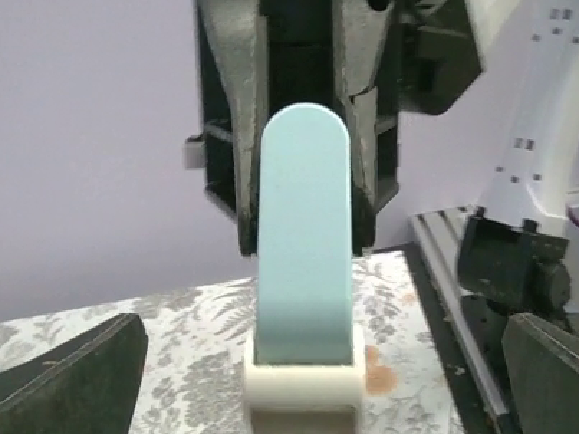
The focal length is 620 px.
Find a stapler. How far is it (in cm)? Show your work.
Location: (303, 309)
Opposite edges: (255, 302), (352, 302)
Size in pixels = 352 − 255 = 97 px
Real size ≈ 2.2 cm
Distance from the camera = focal length × real size ÷ size in pixels = 620 × 2.2 ÷ 97 = 14.1 cm
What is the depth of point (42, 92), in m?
0.733
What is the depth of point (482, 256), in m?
0.520
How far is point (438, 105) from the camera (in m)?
0.336
